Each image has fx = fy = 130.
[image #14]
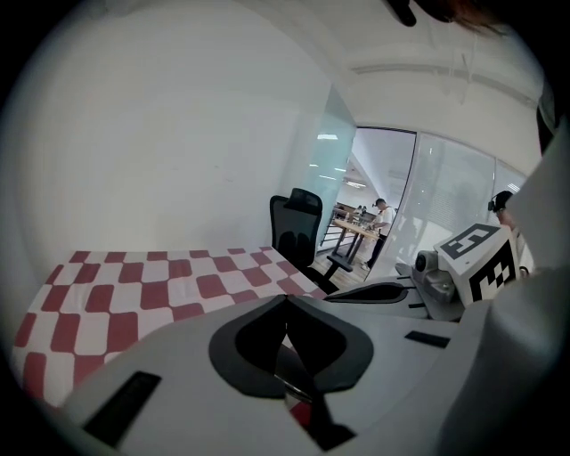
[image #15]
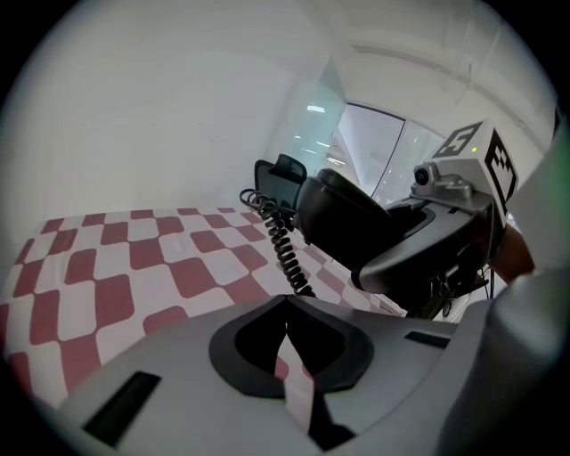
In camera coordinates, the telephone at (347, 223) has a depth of 0.3 feet.
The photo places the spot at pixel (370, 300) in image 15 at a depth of 1.1 feet.
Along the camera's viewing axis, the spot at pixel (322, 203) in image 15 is 0.3 feet out.
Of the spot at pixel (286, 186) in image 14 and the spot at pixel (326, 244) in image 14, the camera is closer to the spot at pixel (286, 186) in image 14.
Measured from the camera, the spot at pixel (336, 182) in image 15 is 0.3 feet away.
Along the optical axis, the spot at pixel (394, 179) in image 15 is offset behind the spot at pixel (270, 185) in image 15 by 1.3 feet.
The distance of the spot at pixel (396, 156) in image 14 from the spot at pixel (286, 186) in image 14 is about 6.5 feet.
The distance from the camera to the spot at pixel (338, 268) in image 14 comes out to 8.1 feet.
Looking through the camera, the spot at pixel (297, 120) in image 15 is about 3.8 feet away.
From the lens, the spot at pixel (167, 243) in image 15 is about 0.8 feet away.
